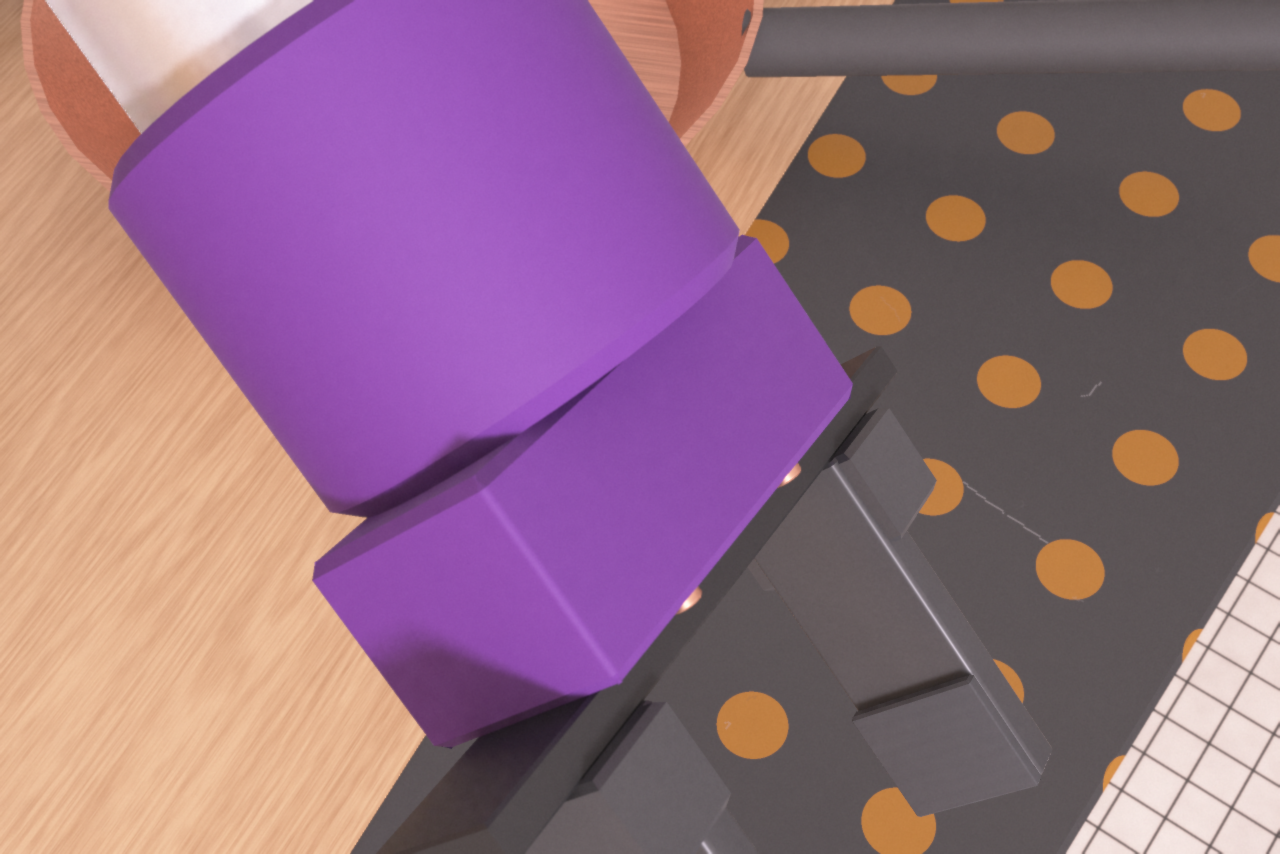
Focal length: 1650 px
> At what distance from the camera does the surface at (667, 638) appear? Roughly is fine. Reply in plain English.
From the lens, the surface at (667, 638) is about 21 cm away.
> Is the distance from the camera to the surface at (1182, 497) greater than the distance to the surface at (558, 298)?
yes
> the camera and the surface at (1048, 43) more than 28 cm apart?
yes
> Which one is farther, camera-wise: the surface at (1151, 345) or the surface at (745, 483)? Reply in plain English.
Ranking the surface at (1151, 345) and the surface at (745, 483) by depth, the farther comes out as the surface at (1151, 345).
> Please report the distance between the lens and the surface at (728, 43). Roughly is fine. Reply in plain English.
In this image, the depth of the surface at (728, 43) is roughly 54 cm.
